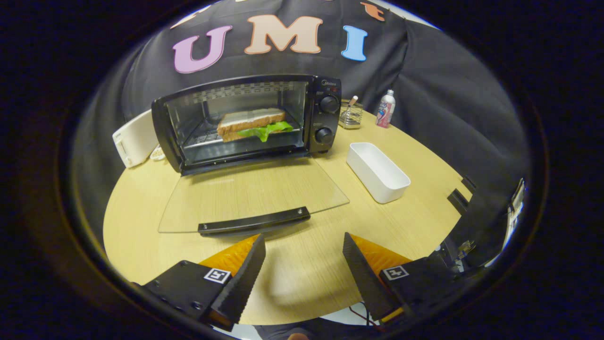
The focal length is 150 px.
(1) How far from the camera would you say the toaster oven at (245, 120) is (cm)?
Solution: About 23.1 cm.
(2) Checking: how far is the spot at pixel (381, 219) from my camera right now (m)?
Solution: About 0.227 m.
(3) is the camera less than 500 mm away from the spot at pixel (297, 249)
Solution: Yes.
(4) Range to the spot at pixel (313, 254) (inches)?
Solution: About 7.2 in.
